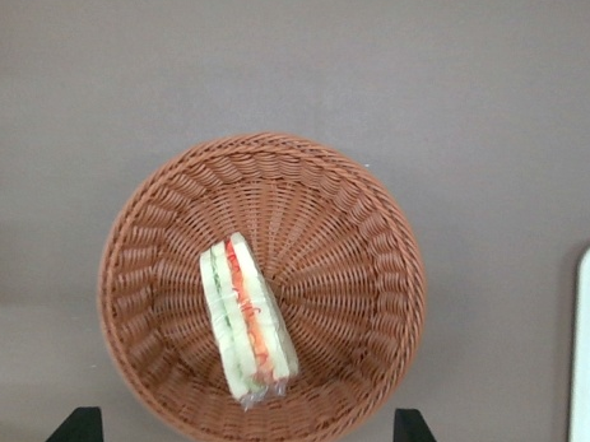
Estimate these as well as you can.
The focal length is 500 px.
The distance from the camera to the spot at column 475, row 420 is 0.497 m.
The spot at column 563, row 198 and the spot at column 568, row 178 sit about 0.019 m from each other.
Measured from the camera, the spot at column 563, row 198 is 0.488 m away.
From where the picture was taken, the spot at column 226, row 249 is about 0.450 m away.
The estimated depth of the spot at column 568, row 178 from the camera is 0.488 m.
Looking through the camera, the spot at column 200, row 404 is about 0.465 m away.
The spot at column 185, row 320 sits 0.479 m from the camera.
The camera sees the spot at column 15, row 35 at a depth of 0.480 m.
